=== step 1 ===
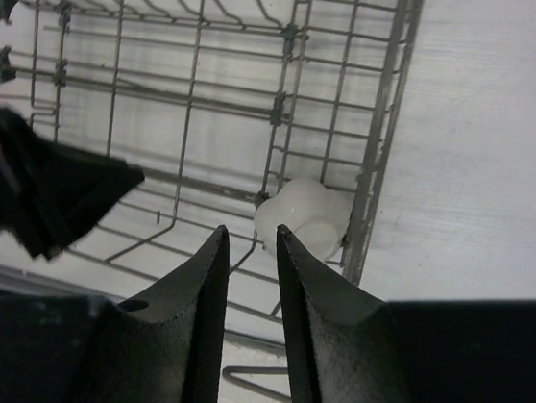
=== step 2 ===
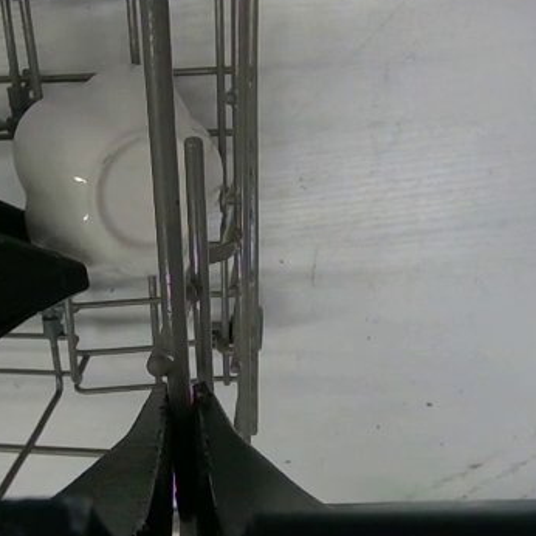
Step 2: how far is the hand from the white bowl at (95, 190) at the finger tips 12.2 cm.
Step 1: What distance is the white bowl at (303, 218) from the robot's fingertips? 21.5 cm.
